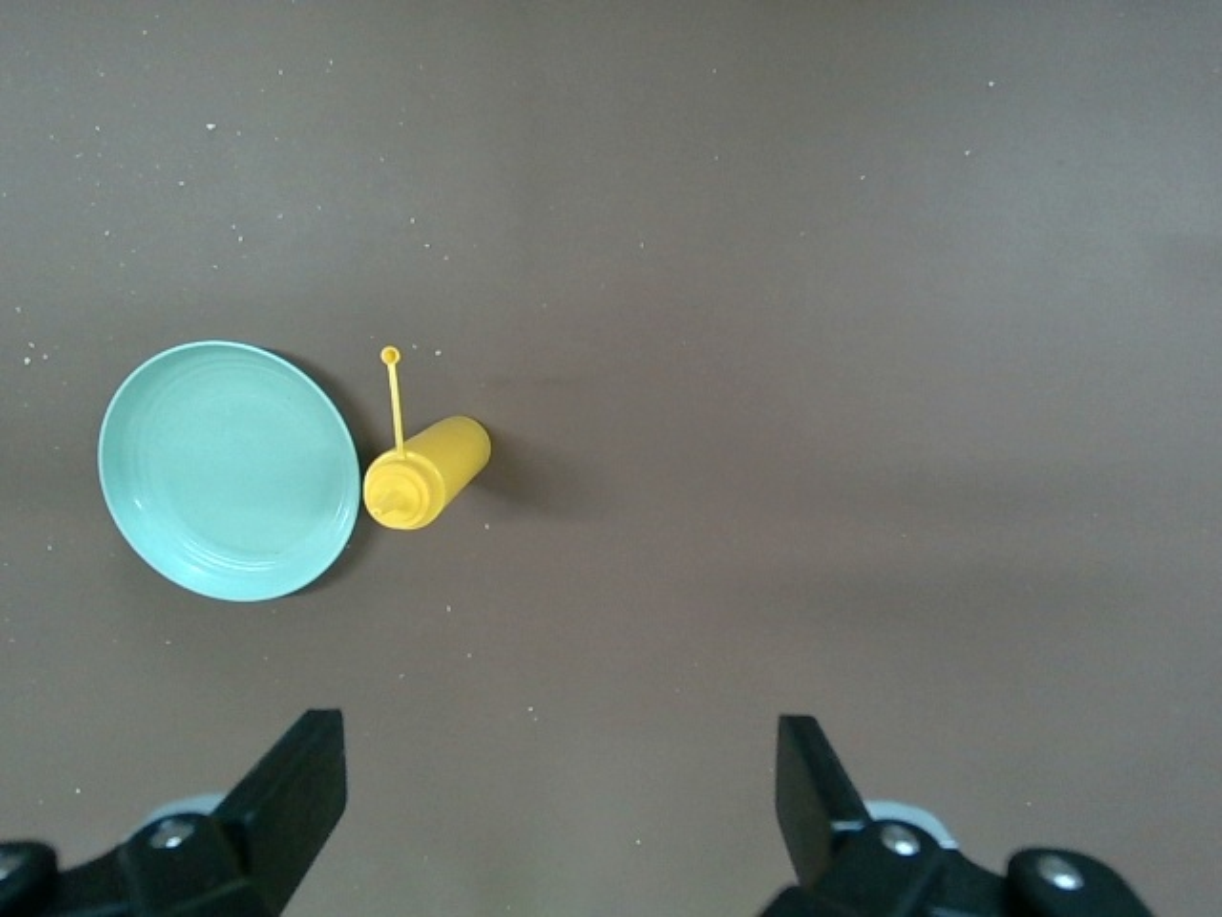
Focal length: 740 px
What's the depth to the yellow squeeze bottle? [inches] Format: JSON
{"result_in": 16.3}
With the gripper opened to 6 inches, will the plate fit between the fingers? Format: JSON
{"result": false}
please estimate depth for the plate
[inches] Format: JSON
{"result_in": 22.2}
